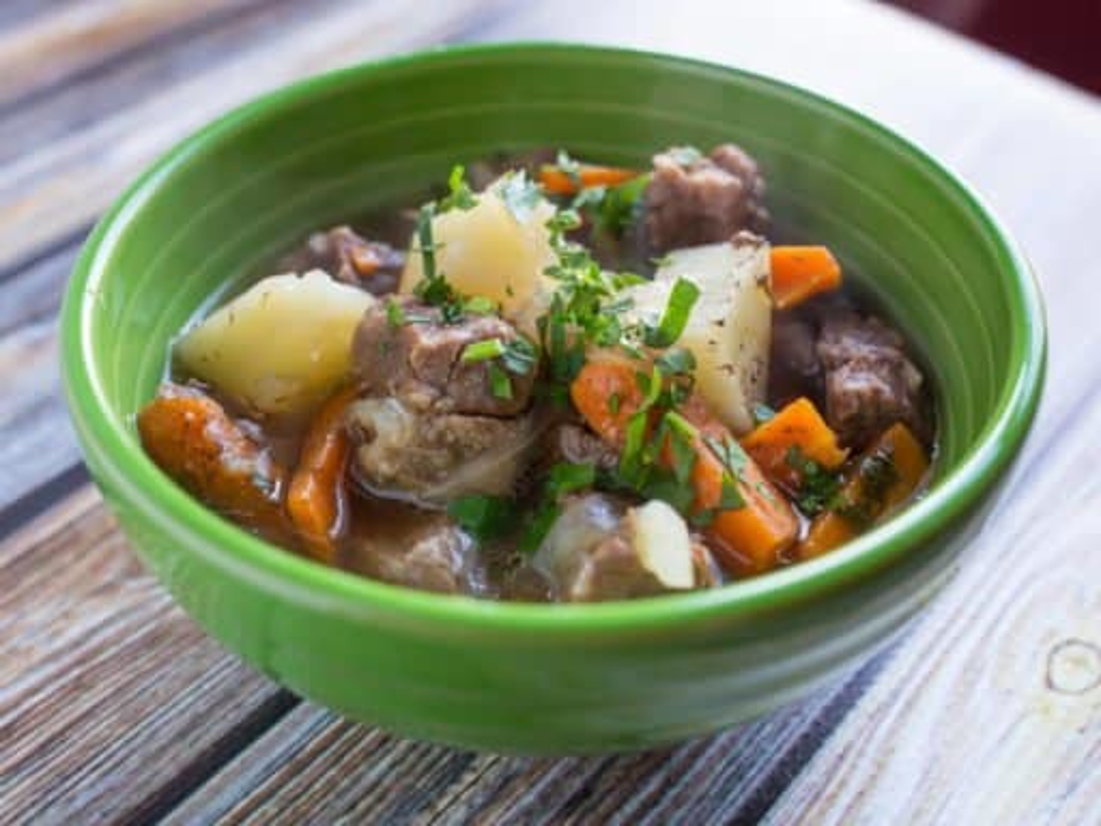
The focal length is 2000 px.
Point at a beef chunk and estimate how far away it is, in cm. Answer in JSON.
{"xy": [437, 450], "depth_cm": 34.5}
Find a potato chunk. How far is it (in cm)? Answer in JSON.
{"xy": [278, 343], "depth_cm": 36.2}
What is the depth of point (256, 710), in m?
0.342
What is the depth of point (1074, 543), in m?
0.377
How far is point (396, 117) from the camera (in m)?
0.406
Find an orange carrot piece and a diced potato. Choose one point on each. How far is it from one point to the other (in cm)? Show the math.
Orange carrot piece: pixel (730, 525), depth ≈ 33.4 cm
Diced potato: pixel (721, 321), depth ≈ 35.2 cm
Offset across the image ≈ 3.5 cm
Depth offset = 35.2 - 33.4 = 1.8 cm
Straight-line distance = √(offset across the image² + depth offset²) = √(3.5² + 1.8²) = 3.9 cm
